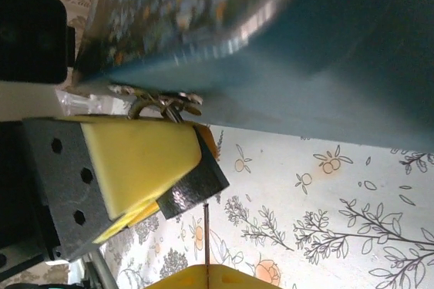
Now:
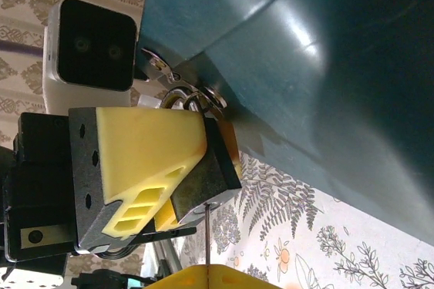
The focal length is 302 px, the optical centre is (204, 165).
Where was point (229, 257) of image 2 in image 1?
[150, 245]
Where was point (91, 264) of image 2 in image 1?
[8, 282]
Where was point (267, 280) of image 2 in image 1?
[188, 261]
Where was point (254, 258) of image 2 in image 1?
[172, 242]
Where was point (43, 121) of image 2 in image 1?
moved
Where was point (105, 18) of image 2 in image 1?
moved
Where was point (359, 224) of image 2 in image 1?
[258, 189]
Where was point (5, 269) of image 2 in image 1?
out of view
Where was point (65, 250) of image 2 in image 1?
moved
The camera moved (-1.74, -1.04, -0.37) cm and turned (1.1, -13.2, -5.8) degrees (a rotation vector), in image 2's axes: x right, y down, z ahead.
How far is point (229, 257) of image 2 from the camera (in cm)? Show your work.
Same point in image 1: (150, 245)
Lens distortion: small
With the camera's turn undone = (150, 245) rotated by (-1.1, 13.2, 5.8) degrees = (212, 248)
Shift in x = 212 - 229 = -17 px
Pixels from centre = 212 - 204 = 8 px
Depth = (focal length · move right - pixels from centre · move ahead) / shift = (302 · (-1.74) - 8 · (-0.37)) / (-17) = (-525.48 - (-2.96)) / (-17) = -522.52 / (-17) = 30.7 cm
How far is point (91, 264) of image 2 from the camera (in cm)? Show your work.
Same point in image 1: (8, 282)
Lens distortion: small
With the camera's turn undone = (8, 282) rotated by (-1.1, 13.2, 5.8) degrees = (85, 260)
Shift in x = 85 - 91 = -6 px, too small to triangulate
Depth ≈ 75.0 cm
